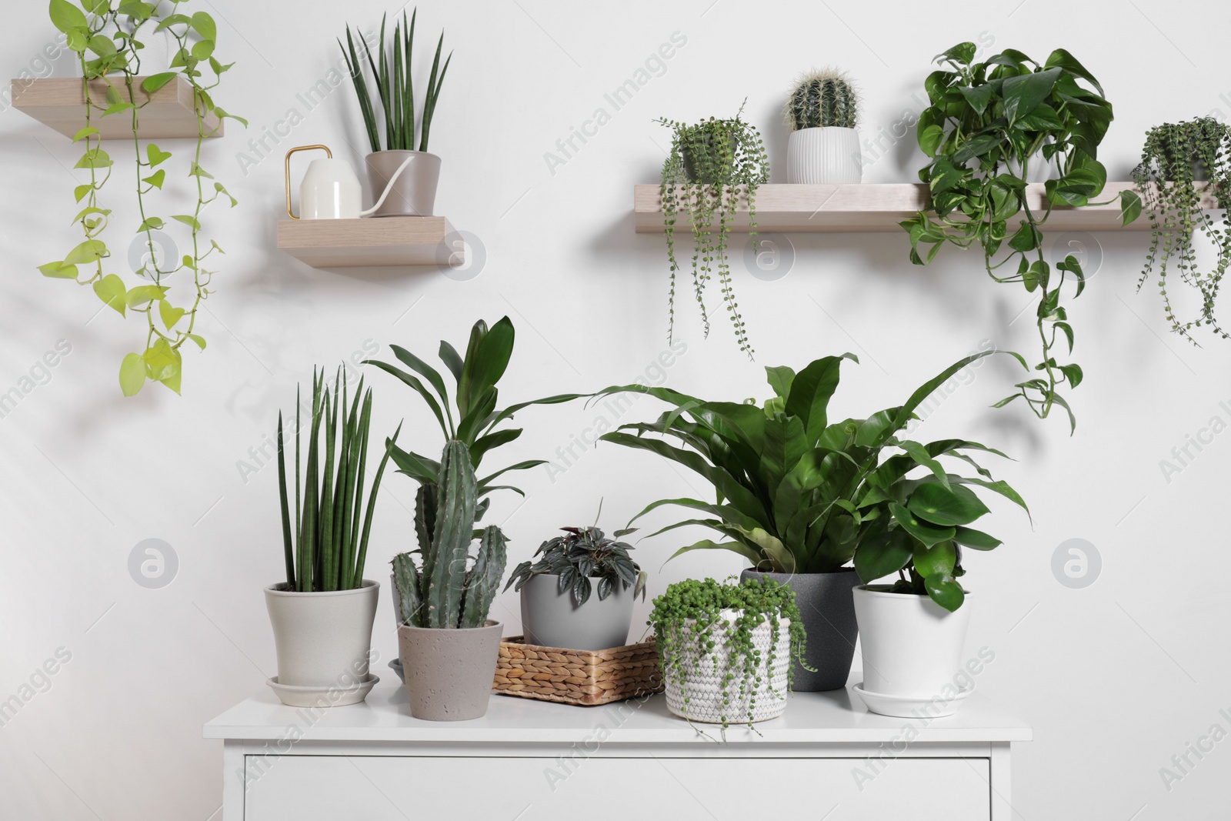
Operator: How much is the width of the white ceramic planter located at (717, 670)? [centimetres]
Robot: 14 cm
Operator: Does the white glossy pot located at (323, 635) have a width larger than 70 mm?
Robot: yes
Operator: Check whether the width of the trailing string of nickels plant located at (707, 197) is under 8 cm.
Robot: no
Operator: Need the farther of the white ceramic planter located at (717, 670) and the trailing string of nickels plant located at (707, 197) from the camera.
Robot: the trailing string of nickels plant
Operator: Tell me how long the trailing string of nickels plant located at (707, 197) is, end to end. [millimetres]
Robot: 313 mm
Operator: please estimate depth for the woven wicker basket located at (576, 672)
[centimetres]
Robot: 148 cm
